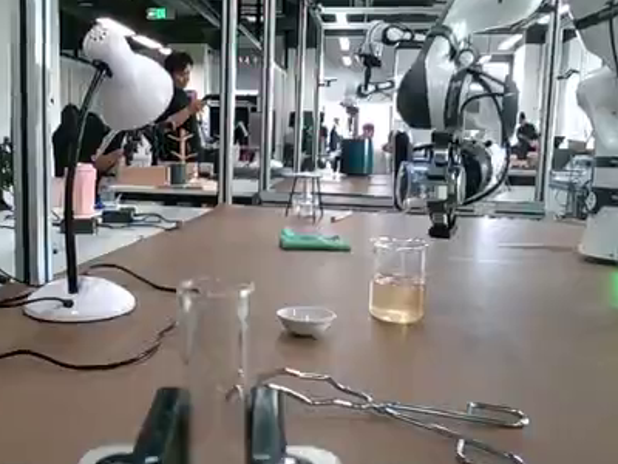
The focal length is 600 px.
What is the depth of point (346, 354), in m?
0.628
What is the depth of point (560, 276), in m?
1.048
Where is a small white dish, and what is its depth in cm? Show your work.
Location: (303, 320)
Edge pixels: (281, 321), (331, 321)
Span in the image = 331 - 281 = 50 px
True span ≈ 5.5 cm
Depth = focal length · true span / span in the image = 600 · 5.5 / 50 = 66.0 cm
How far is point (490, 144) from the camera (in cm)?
88.8
